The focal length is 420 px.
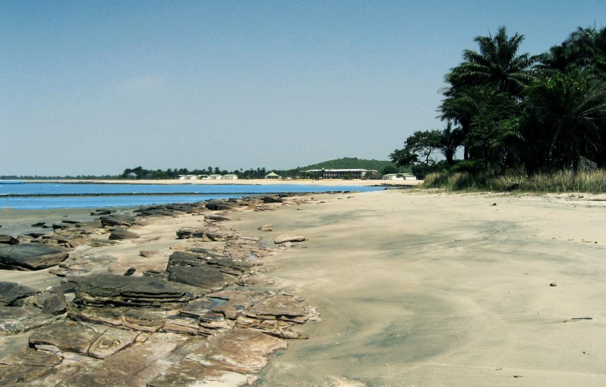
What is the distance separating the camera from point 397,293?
4723 mm

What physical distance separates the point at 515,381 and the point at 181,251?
5.68 m

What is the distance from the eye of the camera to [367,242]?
7.77 metres

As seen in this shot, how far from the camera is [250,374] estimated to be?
3.03 meters

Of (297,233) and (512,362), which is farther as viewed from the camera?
(297,233)

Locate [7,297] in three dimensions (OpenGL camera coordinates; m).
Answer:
(-3.27, -1.15, -4.68)

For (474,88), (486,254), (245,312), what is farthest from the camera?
(474,88)

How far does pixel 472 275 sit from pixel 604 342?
2062 mm

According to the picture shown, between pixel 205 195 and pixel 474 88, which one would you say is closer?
pixel 474 88

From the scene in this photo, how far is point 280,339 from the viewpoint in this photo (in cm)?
366

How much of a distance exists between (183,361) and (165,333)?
735 mm

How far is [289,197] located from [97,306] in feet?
80.8

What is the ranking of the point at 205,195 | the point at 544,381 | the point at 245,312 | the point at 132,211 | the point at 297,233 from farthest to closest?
the point at 205,195, the point at 132,211, the point at 297,233, the point at 245,312, the point at 544,381

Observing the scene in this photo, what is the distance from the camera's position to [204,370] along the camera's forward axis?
301 centimetres

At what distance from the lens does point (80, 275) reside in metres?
6.38

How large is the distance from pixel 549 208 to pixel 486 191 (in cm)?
818

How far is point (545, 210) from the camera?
9617 mm

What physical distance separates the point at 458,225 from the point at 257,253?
403 centimetres

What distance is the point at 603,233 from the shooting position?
6527mm

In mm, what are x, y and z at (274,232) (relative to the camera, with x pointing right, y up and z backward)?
(-716, -979, -10758)

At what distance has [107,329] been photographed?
12.5ft

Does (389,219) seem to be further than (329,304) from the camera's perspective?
Yes

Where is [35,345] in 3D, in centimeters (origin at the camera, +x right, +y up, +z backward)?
(-220, -125, -348)
